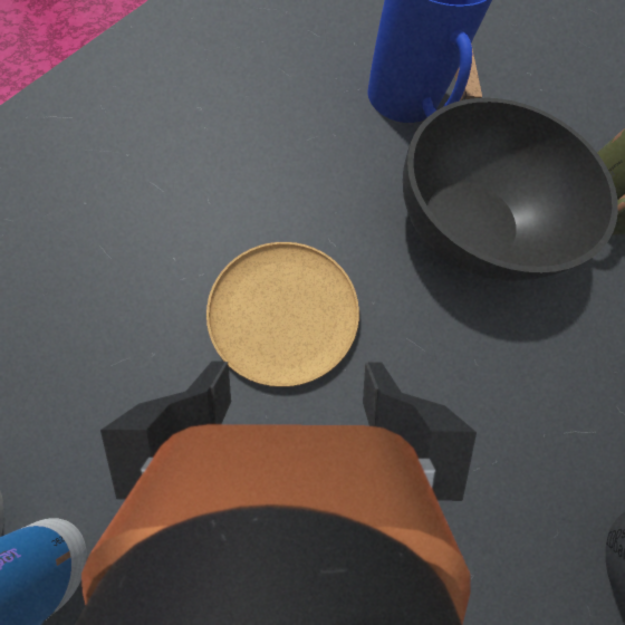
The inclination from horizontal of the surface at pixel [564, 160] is 75°.
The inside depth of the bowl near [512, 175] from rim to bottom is 6.1 cm.
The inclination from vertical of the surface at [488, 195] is 89°.
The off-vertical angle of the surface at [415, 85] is 2°.
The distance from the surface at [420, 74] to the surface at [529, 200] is 16.8 cm.
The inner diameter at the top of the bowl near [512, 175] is 16.8 cm.
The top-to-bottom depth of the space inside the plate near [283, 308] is 0.9 cm.
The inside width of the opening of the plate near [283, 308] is 12.7 cm.
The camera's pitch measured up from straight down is 18°.
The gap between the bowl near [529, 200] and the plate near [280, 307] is 7.2 cm.
